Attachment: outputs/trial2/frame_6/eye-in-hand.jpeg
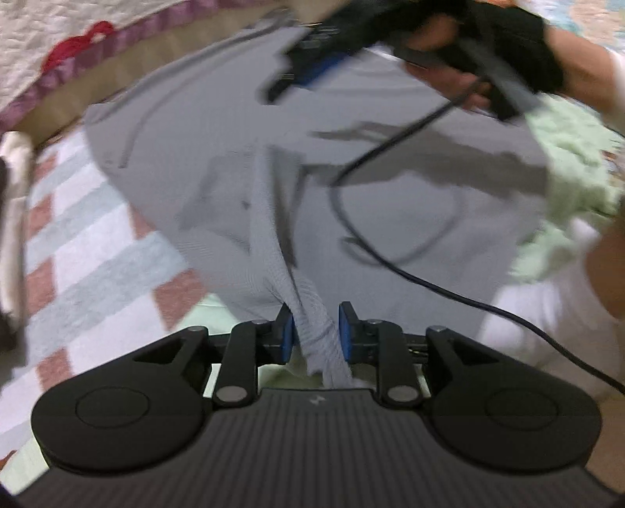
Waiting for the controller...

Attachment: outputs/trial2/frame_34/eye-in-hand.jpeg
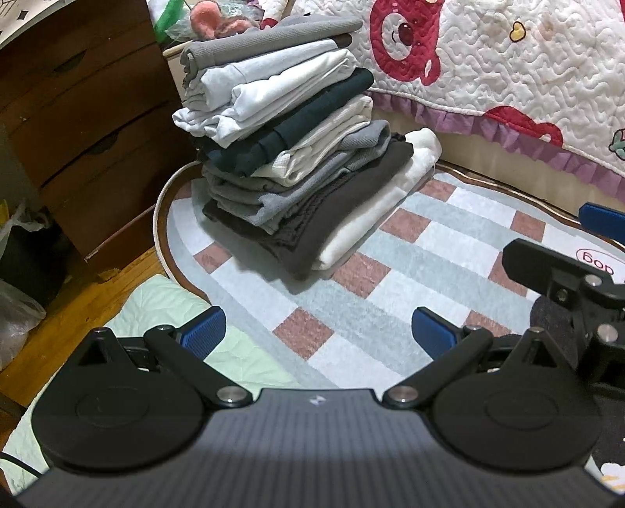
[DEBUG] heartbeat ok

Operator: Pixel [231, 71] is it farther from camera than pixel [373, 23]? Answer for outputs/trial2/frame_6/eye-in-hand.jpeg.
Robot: yes
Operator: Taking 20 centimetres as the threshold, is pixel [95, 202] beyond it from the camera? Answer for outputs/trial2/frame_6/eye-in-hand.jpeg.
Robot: yes
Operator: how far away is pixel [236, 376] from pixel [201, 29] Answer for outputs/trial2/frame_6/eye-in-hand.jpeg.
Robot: approx. 64.0 centimetres
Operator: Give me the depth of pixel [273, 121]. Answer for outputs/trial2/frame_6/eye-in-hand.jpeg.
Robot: approx. 36.4 centimetres
